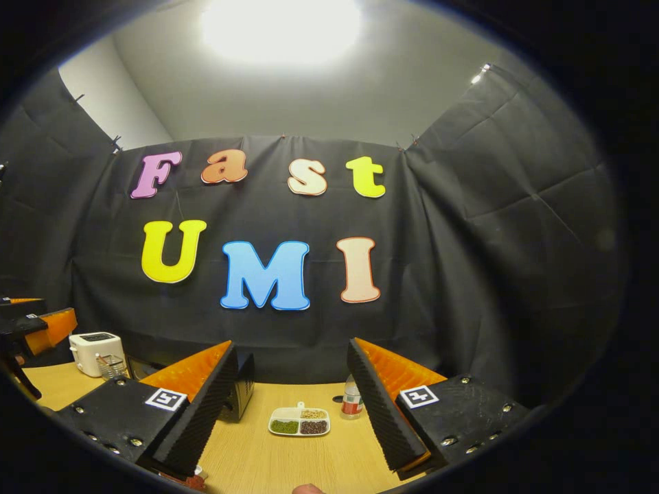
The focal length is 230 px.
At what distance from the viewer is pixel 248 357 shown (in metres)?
0.534

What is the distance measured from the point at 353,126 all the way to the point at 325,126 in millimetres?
312

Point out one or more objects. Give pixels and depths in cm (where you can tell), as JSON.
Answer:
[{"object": "light wooden table", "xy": [261, 460]}, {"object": "bottle", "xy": [352, 401], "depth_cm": 42.1}, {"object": "white toaster", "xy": [95, 351]}, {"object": "divided snack tray", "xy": [299, 424]}]

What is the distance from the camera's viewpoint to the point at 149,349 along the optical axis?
0.583 meters

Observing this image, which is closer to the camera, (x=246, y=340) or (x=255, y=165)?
(x=246, y=340)

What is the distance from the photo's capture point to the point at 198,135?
2177mm

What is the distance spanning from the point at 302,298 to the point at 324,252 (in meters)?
0.222

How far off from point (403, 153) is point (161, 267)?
1.471m

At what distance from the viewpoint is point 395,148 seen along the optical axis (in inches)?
48.51

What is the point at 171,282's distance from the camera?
2.313ft

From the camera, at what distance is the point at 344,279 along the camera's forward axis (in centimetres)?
85.1

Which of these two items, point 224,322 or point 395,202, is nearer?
point 224,322

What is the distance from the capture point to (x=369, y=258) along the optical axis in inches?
35.51

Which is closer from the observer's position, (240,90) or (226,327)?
(226,327)

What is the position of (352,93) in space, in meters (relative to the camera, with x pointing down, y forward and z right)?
(-1.708, 1.684, 0.318)

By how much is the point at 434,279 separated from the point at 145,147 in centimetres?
175.6

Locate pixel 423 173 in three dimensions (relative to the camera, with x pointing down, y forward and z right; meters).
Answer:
(-0.430, 1.030, 0.505)

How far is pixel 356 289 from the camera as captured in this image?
843mm
